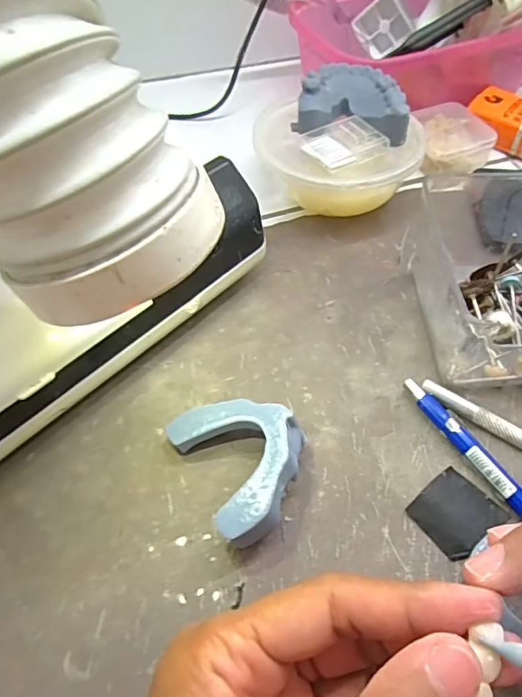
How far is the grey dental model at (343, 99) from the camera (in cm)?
30.6
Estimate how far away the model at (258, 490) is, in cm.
21.2
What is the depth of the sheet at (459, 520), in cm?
21.4
